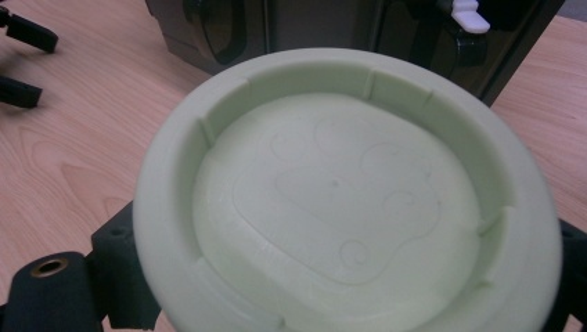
In this picture, how far from the camera is the surface at 352,43 in centimetres? Roughly is fine. Answer: Approx. 17 cm.
Looking at this photo, what's the depth of the surface at 557,67 in centimetres? Roughly is fine. Answer: Approx. 30 cm.
Locate the lid and estimate the distance from the camera (centimetres). Answer: 346,201, 8 cm
